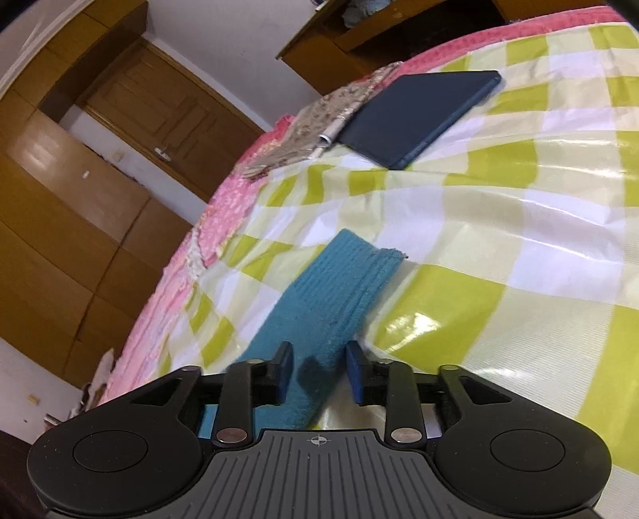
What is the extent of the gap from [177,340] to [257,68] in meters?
2.362

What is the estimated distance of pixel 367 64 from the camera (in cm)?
94.3

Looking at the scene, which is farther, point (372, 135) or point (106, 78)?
point (106, 78)

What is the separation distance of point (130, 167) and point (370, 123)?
2615 millimetres

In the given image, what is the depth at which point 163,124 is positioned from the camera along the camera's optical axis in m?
2.210

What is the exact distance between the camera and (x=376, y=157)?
27.5cm

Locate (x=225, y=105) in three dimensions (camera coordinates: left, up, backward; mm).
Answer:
(923, 1668, -2466)

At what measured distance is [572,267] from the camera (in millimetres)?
98

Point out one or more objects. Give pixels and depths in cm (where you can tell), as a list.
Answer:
- dark blue tablet-like slab [419, 116]: 26.7 cm
- ribbed sleeve cuff [344, 288]: 16.2 cm
- patterned folded cloth [320, 124]

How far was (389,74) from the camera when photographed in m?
0.437

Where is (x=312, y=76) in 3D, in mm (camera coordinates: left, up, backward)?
(31, 913, -1139)

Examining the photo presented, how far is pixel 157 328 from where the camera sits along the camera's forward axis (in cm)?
62.2

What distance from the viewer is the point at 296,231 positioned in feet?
1.039

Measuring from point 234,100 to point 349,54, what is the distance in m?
2.047

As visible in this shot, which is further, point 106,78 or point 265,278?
point 106,78

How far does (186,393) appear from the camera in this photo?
70 millimetres

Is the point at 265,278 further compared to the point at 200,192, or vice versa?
the point at 200,192

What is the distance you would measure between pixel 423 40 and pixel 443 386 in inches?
50.97
